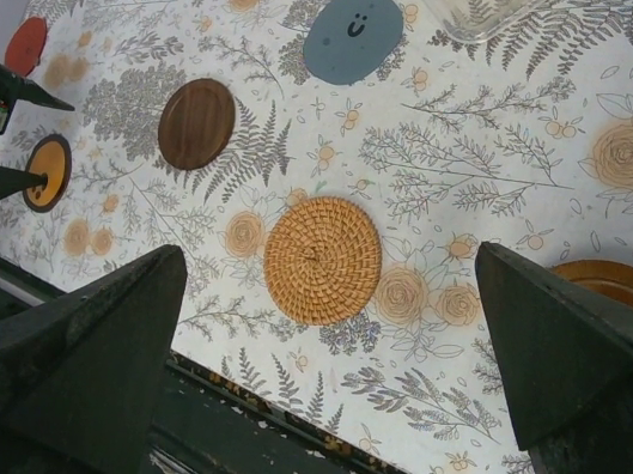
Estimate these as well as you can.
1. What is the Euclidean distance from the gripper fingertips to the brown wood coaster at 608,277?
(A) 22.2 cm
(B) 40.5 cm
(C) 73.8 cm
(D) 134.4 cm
A
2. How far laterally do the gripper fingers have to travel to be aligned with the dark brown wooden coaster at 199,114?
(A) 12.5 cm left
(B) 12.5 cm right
A
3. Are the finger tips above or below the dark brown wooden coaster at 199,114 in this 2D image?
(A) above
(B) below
B
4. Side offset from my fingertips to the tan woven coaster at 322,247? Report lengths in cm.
0.7 cm left
